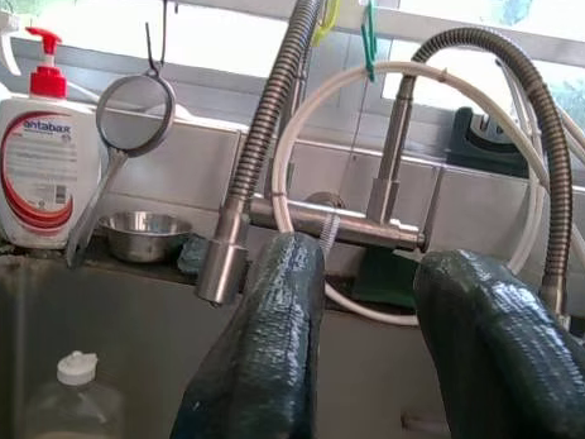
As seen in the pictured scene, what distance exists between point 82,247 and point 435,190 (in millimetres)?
316

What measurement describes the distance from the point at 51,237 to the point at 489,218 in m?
0.402

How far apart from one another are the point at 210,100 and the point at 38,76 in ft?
0.568

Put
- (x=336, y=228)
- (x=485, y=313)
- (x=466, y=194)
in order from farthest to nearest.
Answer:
(x=466, y=194), (x=336, y=228), (x=485, y=313)

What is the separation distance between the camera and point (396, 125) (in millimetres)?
430

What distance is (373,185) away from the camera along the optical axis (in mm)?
447

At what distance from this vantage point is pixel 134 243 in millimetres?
455

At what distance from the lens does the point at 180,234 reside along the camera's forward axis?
472mm

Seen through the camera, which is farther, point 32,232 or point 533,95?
point 32,232

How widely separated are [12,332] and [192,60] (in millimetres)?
331

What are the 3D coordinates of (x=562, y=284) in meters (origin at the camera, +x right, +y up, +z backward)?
(0.174, -0.041, -0.323)

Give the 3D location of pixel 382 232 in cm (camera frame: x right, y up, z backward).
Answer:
(7.7, -1.1, -44.0)

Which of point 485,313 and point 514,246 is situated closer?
point 485,313

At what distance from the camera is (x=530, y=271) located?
18.44 inches

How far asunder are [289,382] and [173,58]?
56.1 centimetres

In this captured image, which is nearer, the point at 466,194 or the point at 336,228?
the point at 336,228

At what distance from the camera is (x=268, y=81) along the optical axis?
291 millimetres

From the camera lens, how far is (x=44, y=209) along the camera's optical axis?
44.9cm

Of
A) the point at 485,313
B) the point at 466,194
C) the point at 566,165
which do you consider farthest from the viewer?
the point at 466,194

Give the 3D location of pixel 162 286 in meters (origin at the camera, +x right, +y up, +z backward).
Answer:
(-0.114, -0.059, -0.451)

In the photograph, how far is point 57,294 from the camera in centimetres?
46.0

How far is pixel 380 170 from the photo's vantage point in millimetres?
442

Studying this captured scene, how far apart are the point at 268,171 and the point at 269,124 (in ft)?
0.538
